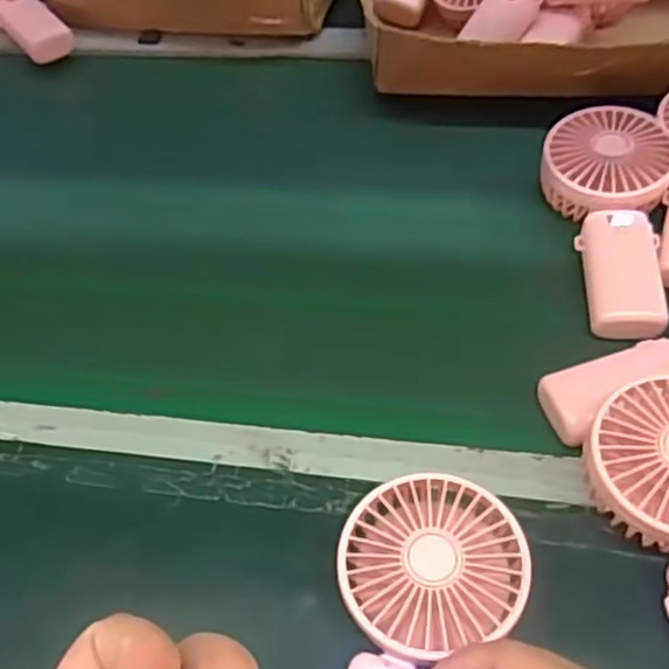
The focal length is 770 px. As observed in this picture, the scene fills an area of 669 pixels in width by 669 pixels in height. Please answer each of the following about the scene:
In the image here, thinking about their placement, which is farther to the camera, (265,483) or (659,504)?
(265,483)

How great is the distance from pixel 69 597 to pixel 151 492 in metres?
0.071

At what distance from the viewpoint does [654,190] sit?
537 millimetres

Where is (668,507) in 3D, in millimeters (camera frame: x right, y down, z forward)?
(159, 83, 374)

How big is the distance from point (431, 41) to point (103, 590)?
1.516ft

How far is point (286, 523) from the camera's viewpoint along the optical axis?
42.2 centimetres

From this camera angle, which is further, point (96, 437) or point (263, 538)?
point (96, 437)

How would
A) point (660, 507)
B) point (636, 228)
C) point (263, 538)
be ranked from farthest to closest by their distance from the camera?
point (636, 228), point (263, 538), point (660, 507)

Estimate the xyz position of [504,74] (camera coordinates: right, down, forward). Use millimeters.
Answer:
(132, -203, 624)

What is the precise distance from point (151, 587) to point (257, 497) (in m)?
0.075

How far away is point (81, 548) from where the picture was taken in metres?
0.412

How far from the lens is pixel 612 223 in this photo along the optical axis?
0.523 metres

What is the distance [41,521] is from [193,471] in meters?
0.089

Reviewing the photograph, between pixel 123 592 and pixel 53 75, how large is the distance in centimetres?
52.9

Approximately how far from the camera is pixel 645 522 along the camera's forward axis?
14.70 inches

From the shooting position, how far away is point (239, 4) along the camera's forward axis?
2.281ft

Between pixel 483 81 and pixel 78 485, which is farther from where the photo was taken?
pixel 483 81

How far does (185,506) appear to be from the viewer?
1.401ft

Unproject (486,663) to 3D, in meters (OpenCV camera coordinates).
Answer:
(0.063, 0.138, 0.320)

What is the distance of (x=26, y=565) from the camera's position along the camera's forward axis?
411 millimetres

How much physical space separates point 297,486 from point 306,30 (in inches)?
17.81

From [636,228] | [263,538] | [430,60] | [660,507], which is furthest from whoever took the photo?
[430,60]

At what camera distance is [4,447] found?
0.459m
